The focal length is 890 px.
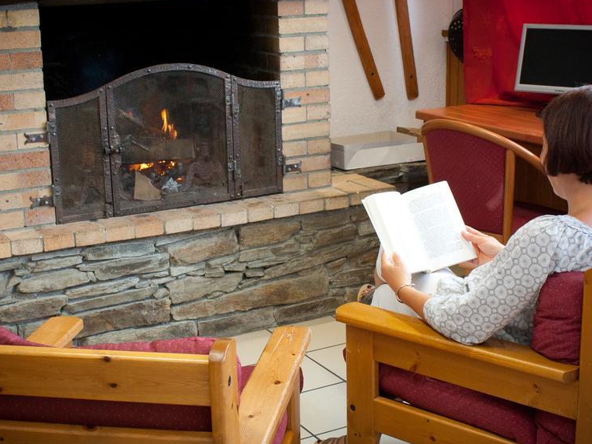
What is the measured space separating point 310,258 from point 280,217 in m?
0.23

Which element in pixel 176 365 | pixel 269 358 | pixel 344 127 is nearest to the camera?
pixel 176 365

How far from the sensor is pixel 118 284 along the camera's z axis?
3.20m

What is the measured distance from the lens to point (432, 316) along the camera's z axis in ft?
6.36

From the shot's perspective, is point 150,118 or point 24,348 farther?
point 150,118

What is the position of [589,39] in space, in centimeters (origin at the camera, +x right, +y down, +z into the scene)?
(121, -75, 367)

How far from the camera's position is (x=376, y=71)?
434 cm

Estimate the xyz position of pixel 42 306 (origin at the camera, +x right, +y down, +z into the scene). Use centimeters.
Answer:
(-88, 29, 309)

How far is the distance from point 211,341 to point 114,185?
5.24 feet

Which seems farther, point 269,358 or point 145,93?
point 145,93

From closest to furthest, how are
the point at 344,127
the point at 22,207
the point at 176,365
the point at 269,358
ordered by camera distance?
the point at 176,365, the point at 269,358, the point at 22,207, the point at 344,127

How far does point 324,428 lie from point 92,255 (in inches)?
40.8

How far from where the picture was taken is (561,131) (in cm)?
181

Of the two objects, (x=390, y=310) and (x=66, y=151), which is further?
(x=66, y=151)

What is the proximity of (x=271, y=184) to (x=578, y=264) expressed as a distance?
188 centimetres

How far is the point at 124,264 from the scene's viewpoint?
125 inches

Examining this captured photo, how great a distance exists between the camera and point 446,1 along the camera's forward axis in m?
4.46

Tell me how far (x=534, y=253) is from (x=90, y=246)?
1.80 meters

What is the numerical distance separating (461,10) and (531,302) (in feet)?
9.47

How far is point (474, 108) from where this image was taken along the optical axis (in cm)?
405

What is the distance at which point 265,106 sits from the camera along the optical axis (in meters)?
3.44

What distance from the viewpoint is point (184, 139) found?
3.30 meters

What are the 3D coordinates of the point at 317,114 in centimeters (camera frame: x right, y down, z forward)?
(9, -43, 357)
